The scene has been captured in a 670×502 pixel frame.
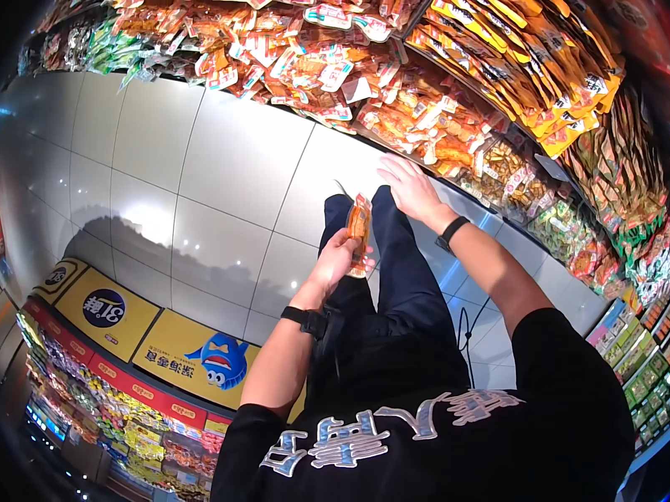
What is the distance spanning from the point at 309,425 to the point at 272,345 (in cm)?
13.7

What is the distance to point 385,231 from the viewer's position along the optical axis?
0.929 meters

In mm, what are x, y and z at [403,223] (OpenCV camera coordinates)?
(259, -104, 952)

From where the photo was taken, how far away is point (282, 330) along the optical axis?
1.212 ft

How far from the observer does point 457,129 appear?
47.1 centimetres

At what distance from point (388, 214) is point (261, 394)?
800mm

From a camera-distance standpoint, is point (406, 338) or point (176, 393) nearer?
point (406, 338)

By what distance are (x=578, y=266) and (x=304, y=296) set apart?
3.324 feet

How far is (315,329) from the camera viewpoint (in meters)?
0.387

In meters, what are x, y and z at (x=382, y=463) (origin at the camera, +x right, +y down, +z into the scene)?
(0.036, 0.184, 0.165)

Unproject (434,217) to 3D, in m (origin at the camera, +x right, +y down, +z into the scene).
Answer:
(0.188, -0.064, 0.464)

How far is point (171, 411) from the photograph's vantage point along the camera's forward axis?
3.434ft

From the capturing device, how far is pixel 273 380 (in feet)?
1.064

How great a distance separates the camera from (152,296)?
1579 millimetres

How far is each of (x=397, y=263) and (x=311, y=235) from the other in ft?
2.160

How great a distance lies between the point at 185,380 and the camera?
122.3 centimetres

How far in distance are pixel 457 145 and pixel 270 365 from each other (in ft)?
1.955

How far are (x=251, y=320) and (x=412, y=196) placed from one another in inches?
58.08

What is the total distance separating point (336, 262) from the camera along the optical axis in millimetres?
420
